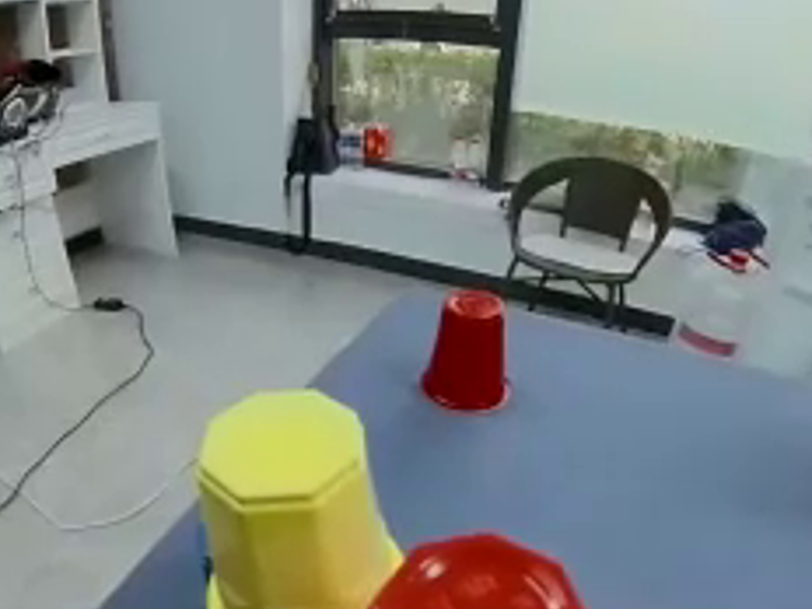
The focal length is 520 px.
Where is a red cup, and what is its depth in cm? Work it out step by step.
Position in the image: (463, 379)
Endpoints: (463, 292), (463, 411)
Apparent size = 411 - 292 = 119 px
True size ≈ 9.2 cm
Depth = focal length · true size / apparent size = 520 · 9.2 / 119 = 40.2 cm
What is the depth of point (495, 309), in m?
0.393
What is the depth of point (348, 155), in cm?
245.5
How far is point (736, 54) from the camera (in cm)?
179.6
